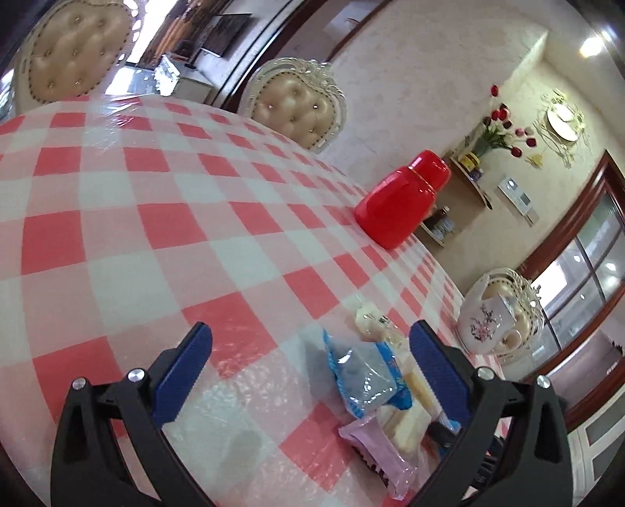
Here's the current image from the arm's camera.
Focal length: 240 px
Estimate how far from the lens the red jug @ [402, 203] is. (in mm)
468 mm
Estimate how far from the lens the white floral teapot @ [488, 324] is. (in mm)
409 mm
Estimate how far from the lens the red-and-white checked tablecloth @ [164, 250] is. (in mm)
169 mm
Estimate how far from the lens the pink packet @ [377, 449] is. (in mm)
134 mm
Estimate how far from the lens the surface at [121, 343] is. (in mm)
102 mm
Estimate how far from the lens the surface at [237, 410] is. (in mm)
124 mm
